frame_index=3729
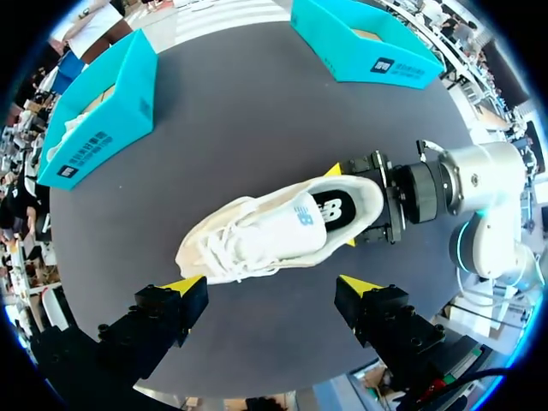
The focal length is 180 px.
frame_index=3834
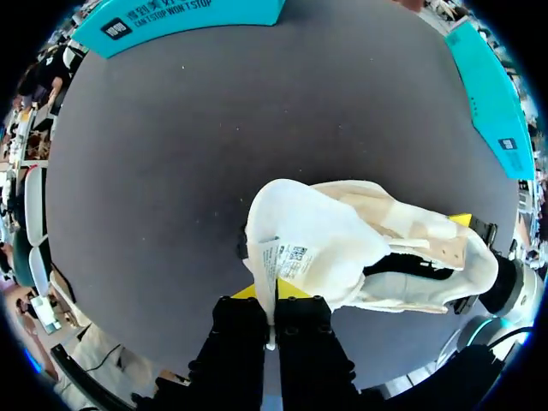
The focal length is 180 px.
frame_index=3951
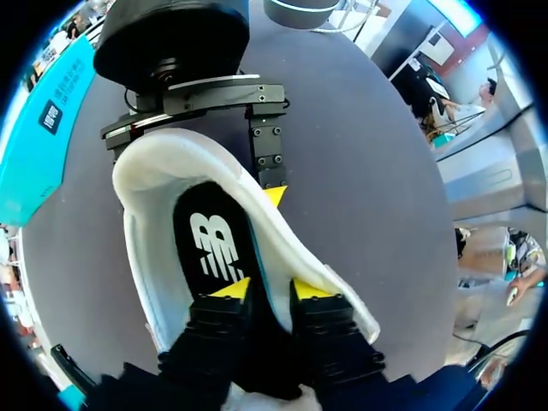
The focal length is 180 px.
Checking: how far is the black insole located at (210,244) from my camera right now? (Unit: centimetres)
12.2
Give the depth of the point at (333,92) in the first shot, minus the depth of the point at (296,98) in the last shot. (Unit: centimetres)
10.8
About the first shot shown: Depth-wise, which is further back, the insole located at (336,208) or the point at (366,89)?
point at (366,89)
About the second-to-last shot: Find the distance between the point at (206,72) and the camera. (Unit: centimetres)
16.0
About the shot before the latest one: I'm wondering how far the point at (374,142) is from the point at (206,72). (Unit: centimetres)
21.2
